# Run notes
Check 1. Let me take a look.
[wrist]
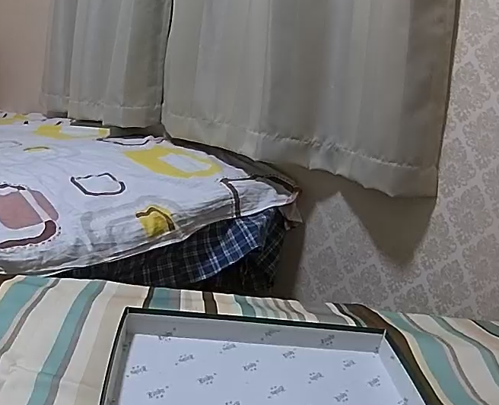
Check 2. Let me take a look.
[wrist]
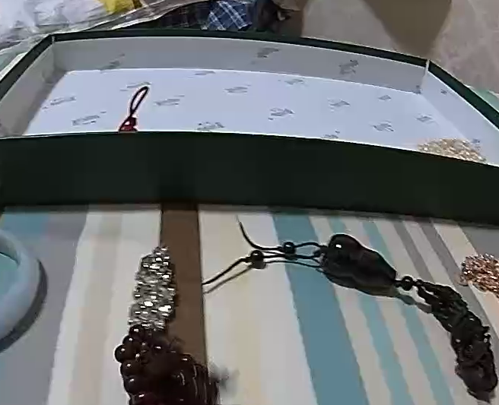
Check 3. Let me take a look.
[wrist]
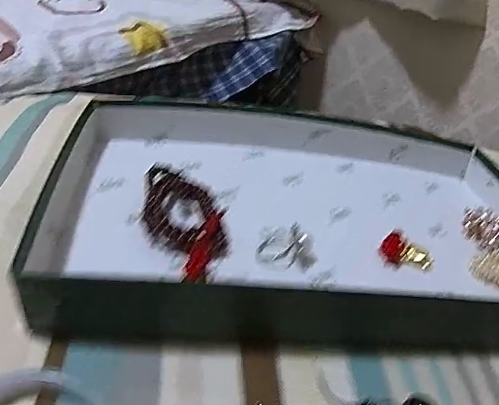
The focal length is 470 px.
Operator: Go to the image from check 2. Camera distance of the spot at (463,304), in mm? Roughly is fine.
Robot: ~170 millimeters.
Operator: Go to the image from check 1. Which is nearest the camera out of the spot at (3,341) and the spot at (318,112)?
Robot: The spot at (3,341).
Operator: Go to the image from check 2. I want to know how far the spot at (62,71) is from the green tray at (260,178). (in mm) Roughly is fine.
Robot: ~239 millimeters.
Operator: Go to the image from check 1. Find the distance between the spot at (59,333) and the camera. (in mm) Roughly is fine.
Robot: ~498 millimeters.
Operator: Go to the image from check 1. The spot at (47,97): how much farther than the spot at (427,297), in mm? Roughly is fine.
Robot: ~756 millimeters.
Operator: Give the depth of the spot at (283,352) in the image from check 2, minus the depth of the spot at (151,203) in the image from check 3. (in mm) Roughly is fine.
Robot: -108 millimeters.
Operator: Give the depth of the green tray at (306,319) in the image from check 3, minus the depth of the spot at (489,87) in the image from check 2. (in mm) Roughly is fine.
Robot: -680 millimeters.
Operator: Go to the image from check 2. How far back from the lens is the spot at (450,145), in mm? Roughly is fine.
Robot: ~286 millimeters.
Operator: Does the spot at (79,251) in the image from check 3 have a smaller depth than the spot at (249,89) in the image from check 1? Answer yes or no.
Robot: Yes.
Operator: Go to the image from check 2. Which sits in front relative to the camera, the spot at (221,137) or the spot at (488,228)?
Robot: The spot at (221,137).
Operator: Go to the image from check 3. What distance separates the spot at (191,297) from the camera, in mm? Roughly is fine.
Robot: ~178 millimeters.
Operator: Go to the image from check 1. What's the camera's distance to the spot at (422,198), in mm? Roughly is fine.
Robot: ~1086 millimeters.
